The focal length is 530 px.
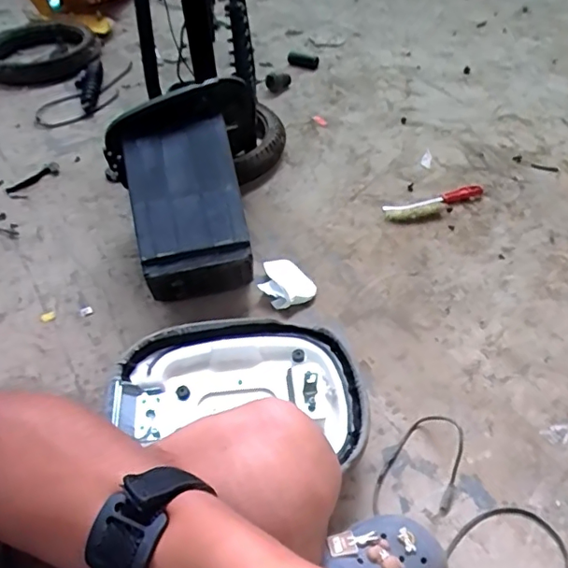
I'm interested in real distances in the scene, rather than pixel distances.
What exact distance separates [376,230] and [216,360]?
45.6 cm

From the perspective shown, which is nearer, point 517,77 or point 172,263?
point 172,263

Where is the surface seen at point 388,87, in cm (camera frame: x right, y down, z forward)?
(28.1, -53.1, 143.3)

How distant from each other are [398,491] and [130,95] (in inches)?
44.36

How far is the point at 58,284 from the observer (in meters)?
0.981

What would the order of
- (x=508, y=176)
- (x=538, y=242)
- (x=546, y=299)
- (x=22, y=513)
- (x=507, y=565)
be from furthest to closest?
(x=508, y=176)
(x=538, y=242)
(x=546, y=299)
(x=507, y=565)
(x=22, y=513)

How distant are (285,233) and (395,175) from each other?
314 millimetres

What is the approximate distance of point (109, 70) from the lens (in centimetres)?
132.6

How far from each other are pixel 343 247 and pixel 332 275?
0.256 feet

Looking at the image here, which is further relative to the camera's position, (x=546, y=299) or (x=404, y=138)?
(x=404, y=138)

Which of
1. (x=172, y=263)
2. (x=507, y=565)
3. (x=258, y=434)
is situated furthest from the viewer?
(x=172, y=263)

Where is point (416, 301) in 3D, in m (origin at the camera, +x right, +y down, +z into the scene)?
(0.239, 0.031, 0.958)

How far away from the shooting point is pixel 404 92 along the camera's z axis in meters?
1.408

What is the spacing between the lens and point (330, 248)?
1.050 meters

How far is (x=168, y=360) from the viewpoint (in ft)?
2.611

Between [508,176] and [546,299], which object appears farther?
[508,176]

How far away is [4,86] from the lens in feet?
4.178

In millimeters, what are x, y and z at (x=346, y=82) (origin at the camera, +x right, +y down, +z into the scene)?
(171, -555, 1464)

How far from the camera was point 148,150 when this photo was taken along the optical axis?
877 millimetres

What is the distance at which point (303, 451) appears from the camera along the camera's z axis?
1.038 feet

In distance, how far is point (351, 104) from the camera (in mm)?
1387

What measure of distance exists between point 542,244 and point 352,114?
57.9cm

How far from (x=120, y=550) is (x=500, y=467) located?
660 mm
